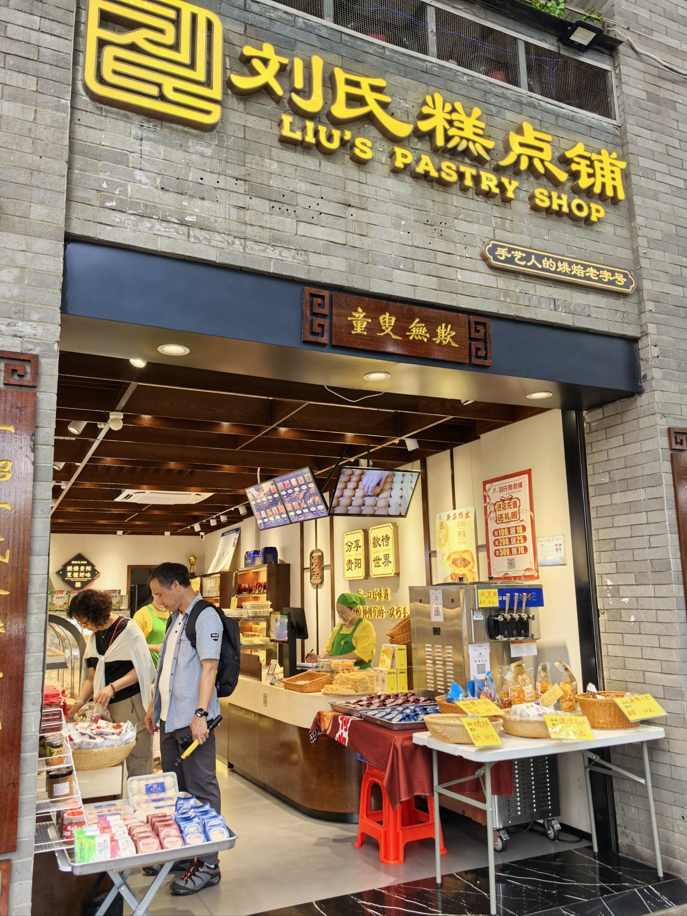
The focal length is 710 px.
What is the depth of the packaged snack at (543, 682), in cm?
428.8
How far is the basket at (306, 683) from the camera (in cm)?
526.0
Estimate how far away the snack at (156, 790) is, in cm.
317.3
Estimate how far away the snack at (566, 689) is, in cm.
433.6
